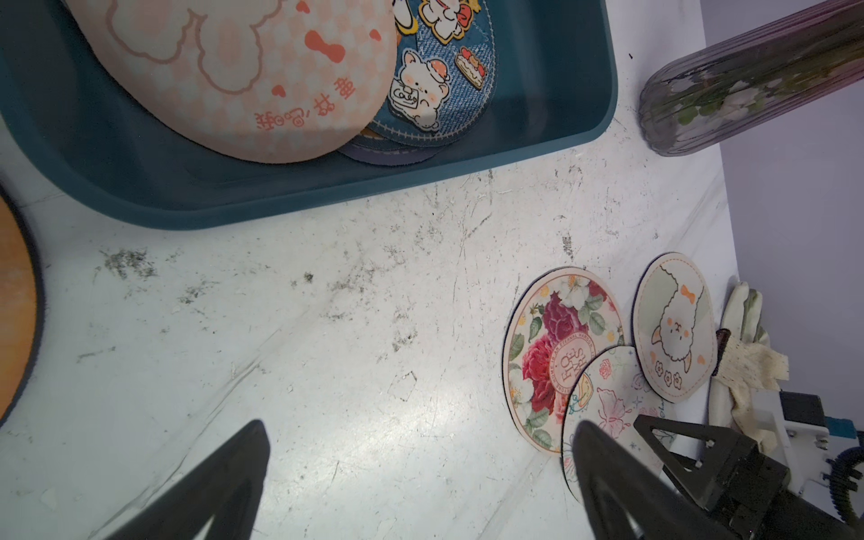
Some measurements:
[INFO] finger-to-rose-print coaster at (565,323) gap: 26.1 centimetres
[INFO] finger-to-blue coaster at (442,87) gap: 23.9 centimetres
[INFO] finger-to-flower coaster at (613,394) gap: 33.3 centimetres
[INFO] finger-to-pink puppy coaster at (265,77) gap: 21.3 centimetres
